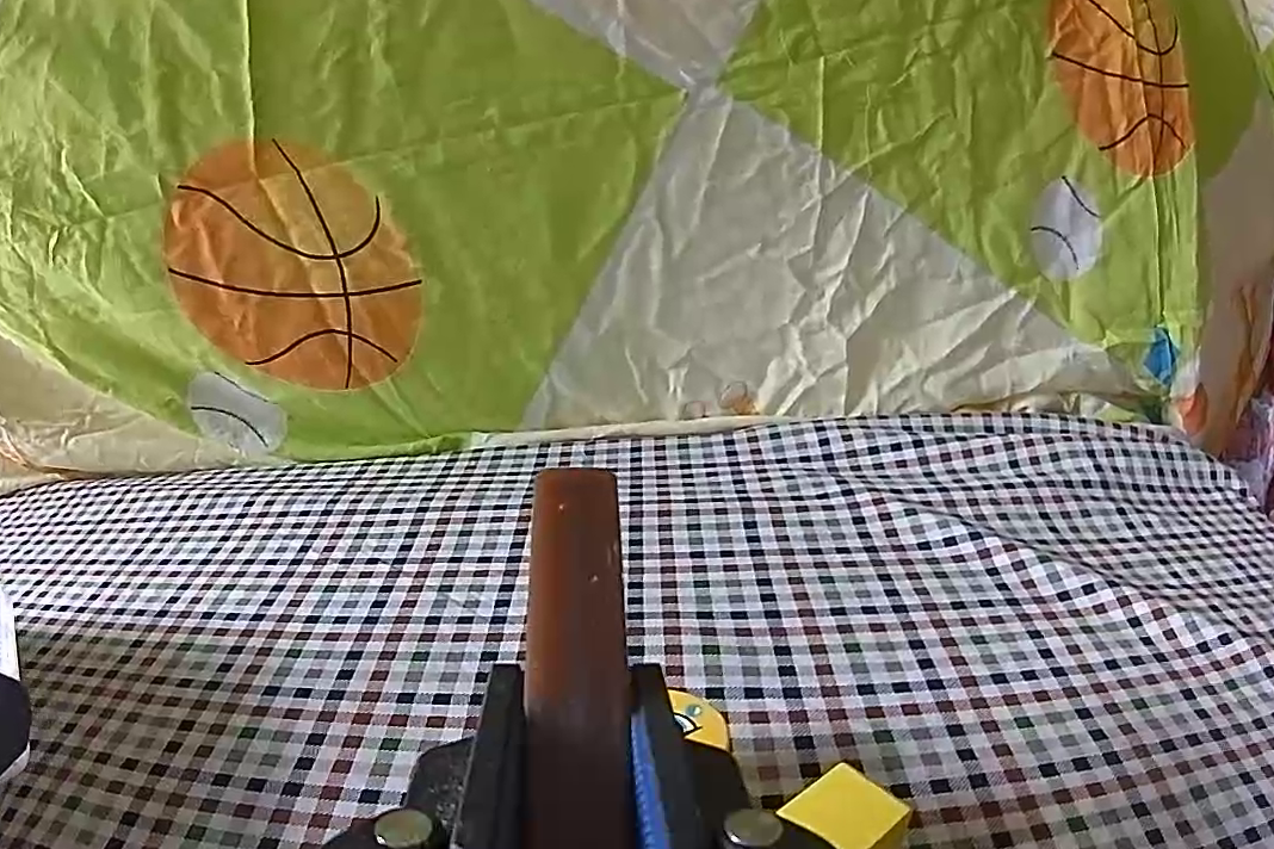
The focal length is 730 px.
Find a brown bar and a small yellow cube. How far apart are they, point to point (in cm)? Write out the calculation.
Brown bar: at (575, 846), depth ≈ 8.9 cm
Small yellow cube: at (854, 813), depth ≈ 15.8 cm
Offset in the image plane ≈ 7.6 cm
Depth offset = 15.8 − 8.9 = 6.9 cm
Total distance = √(offset in the image plane² + depth offset²) = √(7.6² + 6.9²) = 10.3 cm
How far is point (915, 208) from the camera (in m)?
0.38
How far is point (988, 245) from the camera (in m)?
0.38
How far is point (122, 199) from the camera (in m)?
0.35
